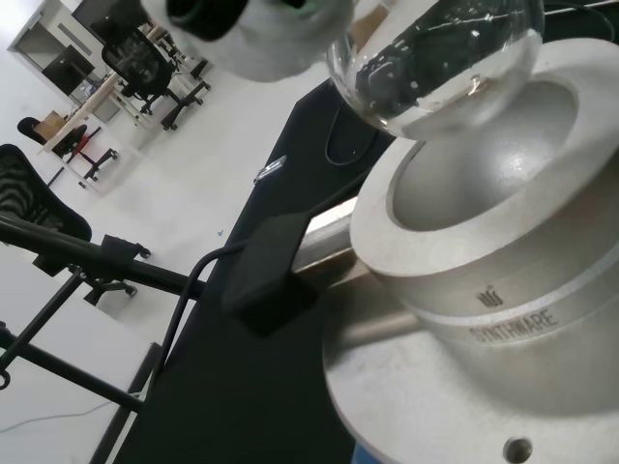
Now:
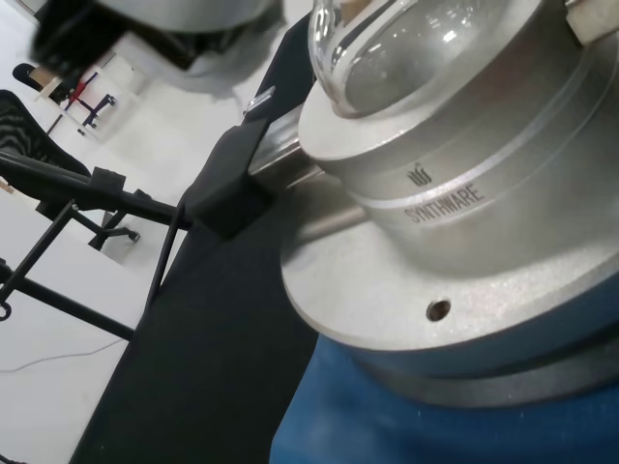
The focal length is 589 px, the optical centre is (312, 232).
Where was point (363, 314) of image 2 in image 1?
[428, 442]
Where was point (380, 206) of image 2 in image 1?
[441, 321]
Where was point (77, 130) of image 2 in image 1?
[78, 182]
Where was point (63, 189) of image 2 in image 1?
[71, 256]
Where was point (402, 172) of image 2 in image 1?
[472, 293]
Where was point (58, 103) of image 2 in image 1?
[61, 157]
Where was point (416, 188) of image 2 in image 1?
[485, 309]
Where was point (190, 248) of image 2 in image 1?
[198, 318]
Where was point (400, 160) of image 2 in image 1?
[472, 283]
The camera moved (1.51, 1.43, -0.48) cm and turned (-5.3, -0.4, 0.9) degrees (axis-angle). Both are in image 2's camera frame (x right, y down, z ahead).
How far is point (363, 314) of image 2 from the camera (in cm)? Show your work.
Same point in image 1: (428, 442)
Lens distortion: small
Without the rotation = (428, 442) rotated by (5.3, 0.4, -0.9) degrees = (432, 381)
Shift in x = 432 − 363 = 69 px
Pixels from centre = 432 − 312 = 120 px
Depth = (focal length × move right − pixels from centre × move ahead) ÷ shift = (589 × 1.51 − 120 × (-0.48)) ÷ 69 = (889.39 − (-57.6)) ÷ 69 = 946.99 ÷ 69 = 13.7 cm
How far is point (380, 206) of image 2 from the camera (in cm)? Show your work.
Same point in image 1: (441, 321)
Lens distortion: small
Without the rotation = (441, 321) rotated by (5.3, 0.4, -0.9) degrees = (445, 264)
Shift in x = 445 − 380 = 65 px
Pixels from centre = 445 − 312 = 133 px
Depth = (focal length × move right − pixels from centre × move ahead) ÷ shift = (589 × 1.51 − 133 × (-0.48)) ÷ 65 = (889.39 − (-63.84)) ÷ 65 = 953.23 ÷ 65 = 14.7 cm
